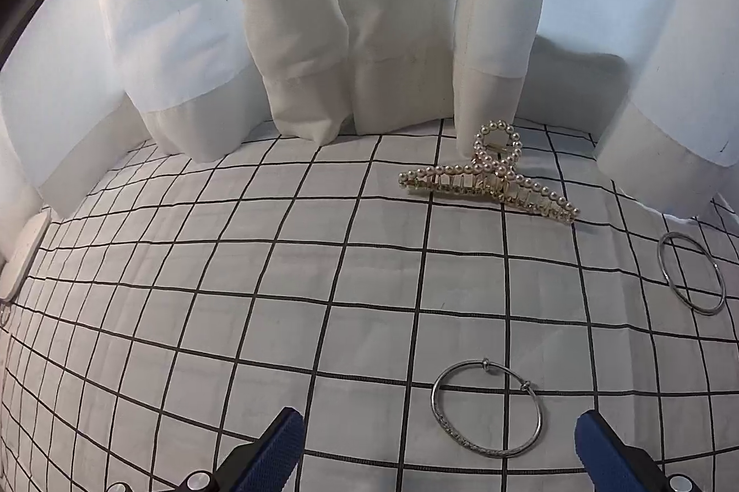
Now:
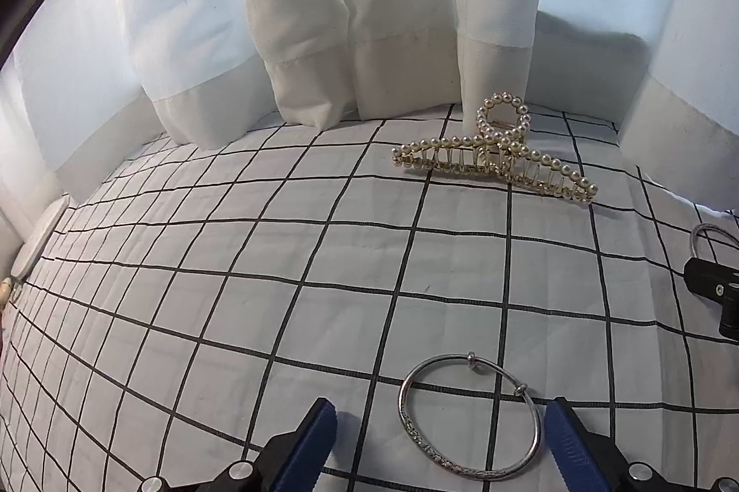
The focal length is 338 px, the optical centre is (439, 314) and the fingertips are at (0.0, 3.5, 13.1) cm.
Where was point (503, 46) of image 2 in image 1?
[499, 76]
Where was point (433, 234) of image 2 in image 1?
[442, 255]
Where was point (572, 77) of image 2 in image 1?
[555, 93]
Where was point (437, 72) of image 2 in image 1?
[432, 90]
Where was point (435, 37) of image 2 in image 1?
[431, 56]
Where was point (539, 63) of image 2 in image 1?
[527, 84]
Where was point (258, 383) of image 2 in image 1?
[305, 396]
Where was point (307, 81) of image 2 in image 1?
[308, 99]
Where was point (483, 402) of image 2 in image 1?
[496, 397]
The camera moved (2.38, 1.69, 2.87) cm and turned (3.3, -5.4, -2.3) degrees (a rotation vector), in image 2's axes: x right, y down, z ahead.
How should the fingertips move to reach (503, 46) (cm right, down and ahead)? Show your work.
In image 1: (499, 76)
Lens distortion: too large to triangulate
Depth by eye ≈ 14.8 cm
Right of the camera ≈ 3.7 cm
Down from the camera ≈ -15.5 cm
From the fingertips = (right, down, depth) - fingertips = (3.7, -15.5, 14.8) - (0.0, 3.5, 13.1) = (3.7, -19.0, 1.7) cm
Between the fingers? no
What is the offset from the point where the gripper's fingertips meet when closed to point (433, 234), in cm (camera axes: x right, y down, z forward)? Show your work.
In image 1: (442, 255)
Lens distortion: small
Without the rotation = (442, 255) rotated by (-3.3, 5.4, 2.3) degrees = (476, 275)
Shift in x = 476 - 433 = 43 px
Pixels from centre = 476 - 439 = 37 px
Depth = (focal length · move right - pixels from centre · move ahead) / shift = (338 · 2.38 - 37 · 2.87) / 43 = (804.44 - 106.19) / 43 = 698.25 / 43 = 16.2 cm
Right of the camera = (x - centre x) · depth / focal length = (433 - 439) · 16.2 / 338 = -0.3 cm
Down from the camera = (y - centre y) · depth / focal length = (234 - 314) · 16.2 / 338 = -3.8 cm
From the fingertips = (right, down, depth) - fingertips = (-0.3, -3.8, 16.2) - (0.0, 3.5, 13.1) = (-0.3, -7.3, 3.1) cm
Between the fingers? no
